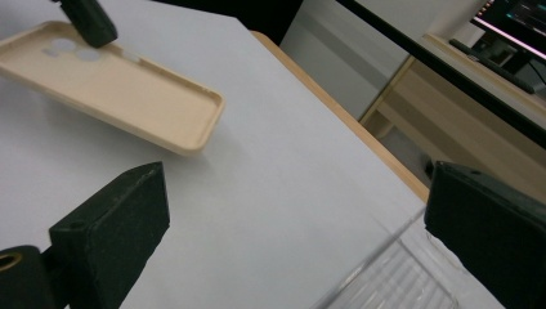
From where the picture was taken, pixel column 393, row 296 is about 0.26 metres away.
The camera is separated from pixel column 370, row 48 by 1.45 metres.
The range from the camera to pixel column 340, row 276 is 0.26 metres.
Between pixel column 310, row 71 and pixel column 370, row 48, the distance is 0.39 metres.
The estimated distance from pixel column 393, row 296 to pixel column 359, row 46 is 1.45 metres.
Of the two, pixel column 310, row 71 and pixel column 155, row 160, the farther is pixel column 310, row 71.
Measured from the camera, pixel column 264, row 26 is 1.54 metres away.
